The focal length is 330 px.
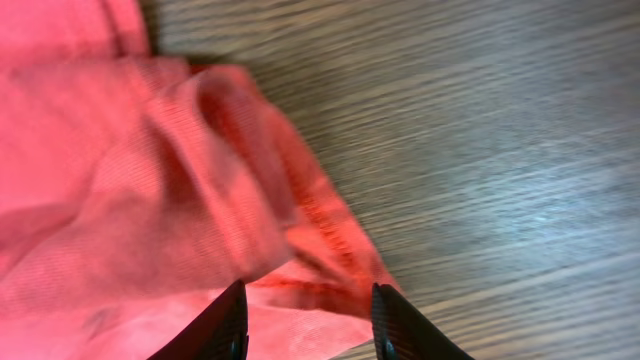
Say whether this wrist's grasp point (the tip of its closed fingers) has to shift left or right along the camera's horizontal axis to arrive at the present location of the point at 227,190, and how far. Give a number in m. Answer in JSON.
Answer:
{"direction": "left", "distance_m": 0.031}

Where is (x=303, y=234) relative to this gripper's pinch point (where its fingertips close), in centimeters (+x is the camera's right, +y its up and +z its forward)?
(-0.5, 1.4, 2.9)

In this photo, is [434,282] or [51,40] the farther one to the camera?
[434,282]

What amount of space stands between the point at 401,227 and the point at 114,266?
0.108 m

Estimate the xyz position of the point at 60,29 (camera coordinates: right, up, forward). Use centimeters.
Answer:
(-8.2, 4.8, 10.3)

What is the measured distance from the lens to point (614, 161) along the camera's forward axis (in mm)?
118

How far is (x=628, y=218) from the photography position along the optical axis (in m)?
0.125

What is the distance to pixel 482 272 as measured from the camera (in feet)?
0.434

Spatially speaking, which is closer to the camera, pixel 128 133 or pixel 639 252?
pixel 128 133

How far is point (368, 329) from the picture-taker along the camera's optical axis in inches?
5.37

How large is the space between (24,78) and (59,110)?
1.4 cm

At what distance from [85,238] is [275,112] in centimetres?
8.2

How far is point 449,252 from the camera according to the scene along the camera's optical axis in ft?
0.424

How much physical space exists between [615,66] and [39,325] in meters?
0.231

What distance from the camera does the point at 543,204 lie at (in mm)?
123

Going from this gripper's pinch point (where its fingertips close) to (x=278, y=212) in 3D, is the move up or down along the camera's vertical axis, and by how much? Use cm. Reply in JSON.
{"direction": "up", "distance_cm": 2.3}

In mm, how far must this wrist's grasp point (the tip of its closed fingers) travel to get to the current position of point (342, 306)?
43

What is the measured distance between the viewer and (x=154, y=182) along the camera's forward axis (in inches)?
4.37

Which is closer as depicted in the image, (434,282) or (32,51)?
(32,51)

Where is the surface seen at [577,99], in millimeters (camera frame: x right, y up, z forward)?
(90, 27, 111)

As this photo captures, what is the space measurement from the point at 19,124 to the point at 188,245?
2.75 inches

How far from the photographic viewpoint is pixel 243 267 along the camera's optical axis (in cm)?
12.1

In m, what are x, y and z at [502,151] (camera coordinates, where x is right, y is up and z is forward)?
(0.067, 0.010, 0.117)

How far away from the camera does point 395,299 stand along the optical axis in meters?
0.079
